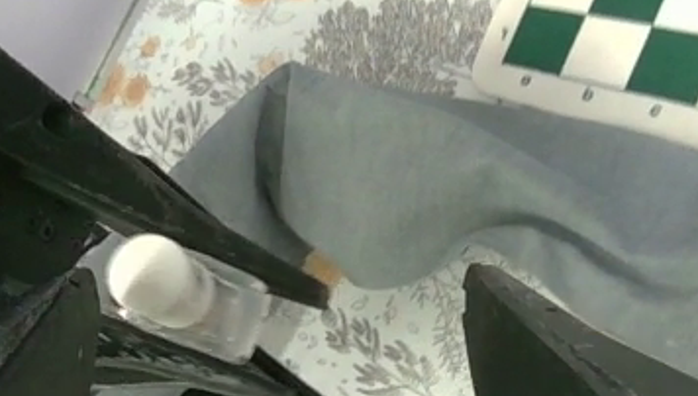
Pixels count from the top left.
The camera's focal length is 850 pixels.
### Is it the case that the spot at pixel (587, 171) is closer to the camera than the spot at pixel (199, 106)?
yes

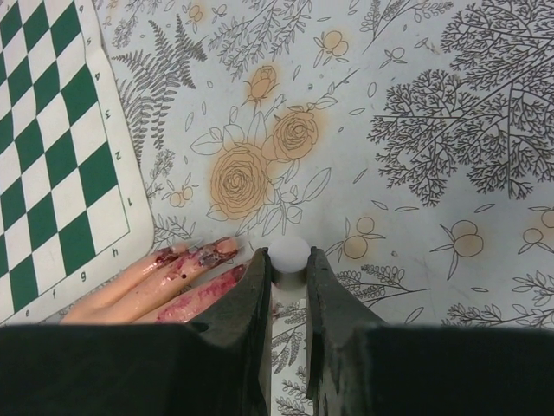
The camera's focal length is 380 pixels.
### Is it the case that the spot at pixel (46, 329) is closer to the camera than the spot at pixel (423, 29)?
yes

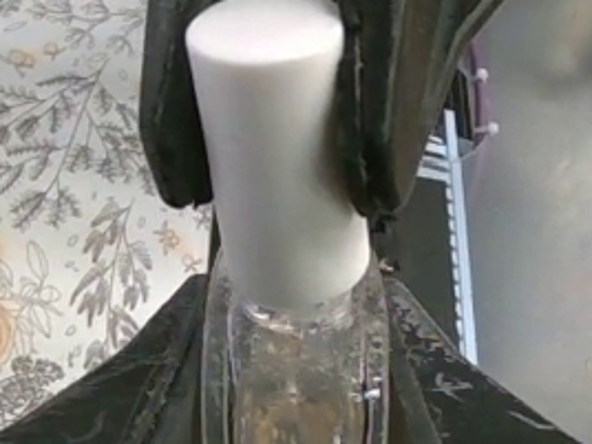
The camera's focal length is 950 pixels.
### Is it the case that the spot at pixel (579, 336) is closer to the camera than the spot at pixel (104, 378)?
no

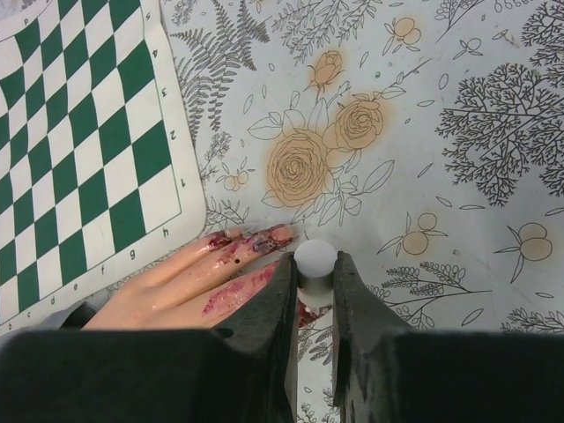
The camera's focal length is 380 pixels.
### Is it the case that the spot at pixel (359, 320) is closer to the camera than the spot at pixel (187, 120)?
yes

